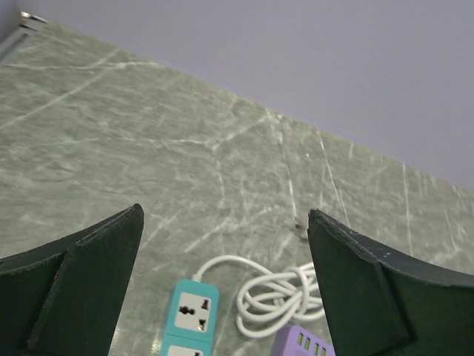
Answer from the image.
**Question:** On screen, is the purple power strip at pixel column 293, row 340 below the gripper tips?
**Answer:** yes

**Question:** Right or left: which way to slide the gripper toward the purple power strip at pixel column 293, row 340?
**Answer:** right

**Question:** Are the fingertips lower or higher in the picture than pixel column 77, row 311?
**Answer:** higher

